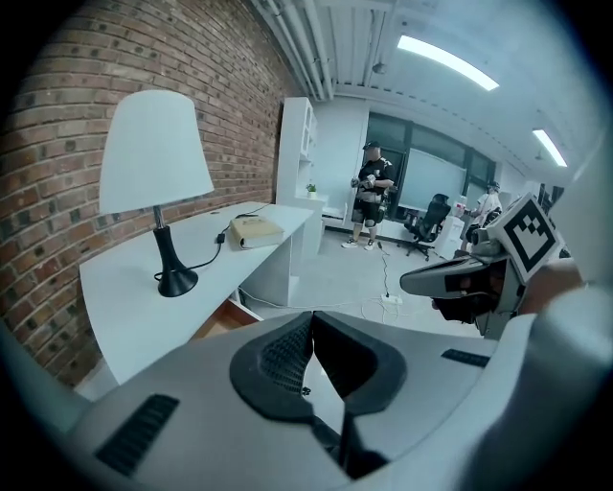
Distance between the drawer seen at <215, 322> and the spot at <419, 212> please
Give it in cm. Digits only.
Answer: 392
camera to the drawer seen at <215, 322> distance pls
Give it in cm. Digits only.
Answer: 40
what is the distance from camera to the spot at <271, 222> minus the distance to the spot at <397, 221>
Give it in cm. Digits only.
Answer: -240
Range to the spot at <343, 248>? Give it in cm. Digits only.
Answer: 226
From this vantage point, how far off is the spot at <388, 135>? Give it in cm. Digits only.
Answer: 239
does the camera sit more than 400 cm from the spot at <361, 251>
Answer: Nope
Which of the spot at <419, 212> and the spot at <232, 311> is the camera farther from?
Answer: spot at <419, 212>
